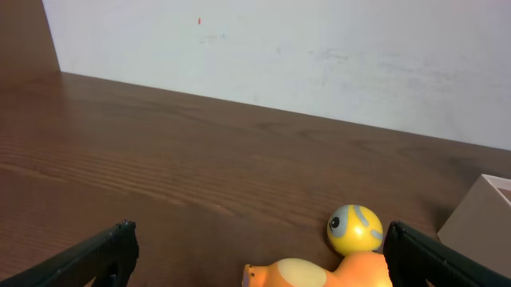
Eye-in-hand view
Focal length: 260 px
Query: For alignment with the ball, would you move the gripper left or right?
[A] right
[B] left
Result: A
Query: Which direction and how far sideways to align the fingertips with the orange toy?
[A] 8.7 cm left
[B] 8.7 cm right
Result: B
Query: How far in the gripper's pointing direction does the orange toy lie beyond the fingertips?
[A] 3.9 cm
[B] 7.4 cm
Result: B
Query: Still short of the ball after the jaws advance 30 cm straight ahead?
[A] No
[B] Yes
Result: A
